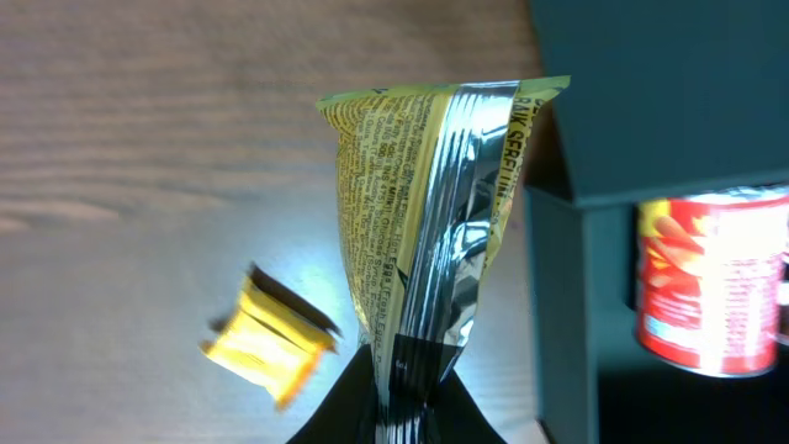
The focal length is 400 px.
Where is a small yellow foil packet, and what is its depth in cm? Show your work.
Location: (273, 343)
Edges: (234, 313), (313, 370)
Span in the image = sqrt((313 - 234)^2 + (370 - 313)^2) = 97 px
True span ≈ 6.3 cm
Distance = focal length * true span / span in the image = 400 * 6.3 / 97 = 26.0 cm
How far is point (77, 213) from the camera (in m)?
0.26
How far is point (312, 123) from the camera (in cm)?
24.6
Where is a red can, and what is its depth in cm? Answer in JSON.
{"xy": [710, 234], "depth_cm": 19.6}
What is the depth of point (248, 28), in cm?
23.2
